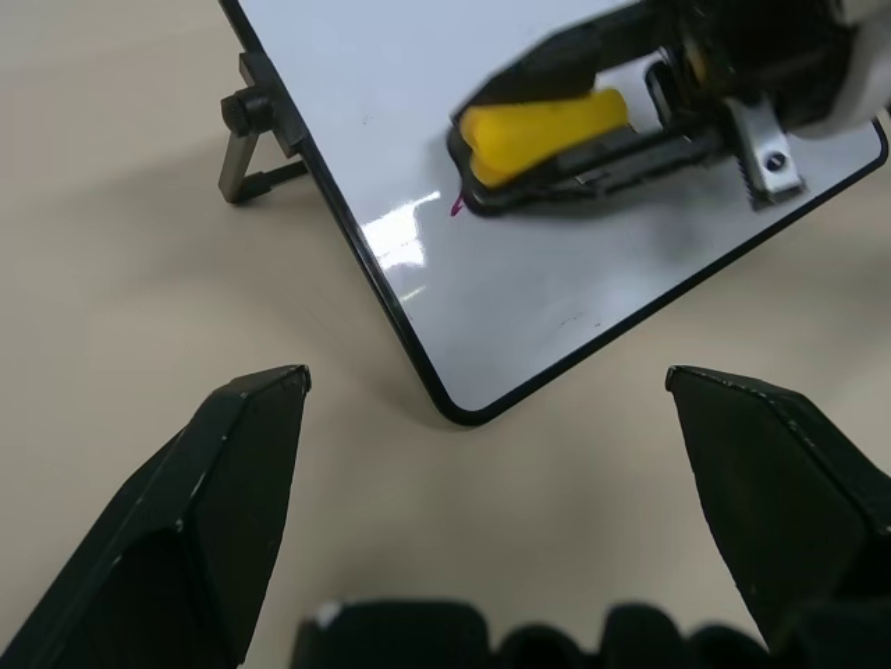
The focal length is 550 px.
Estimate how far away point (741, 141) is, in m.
0.158
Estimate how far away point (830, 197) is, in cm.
24.6
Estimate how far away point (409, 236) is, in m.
0.173
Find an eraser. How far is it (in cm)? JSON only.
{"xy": [542, 123], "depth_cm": 16.6}
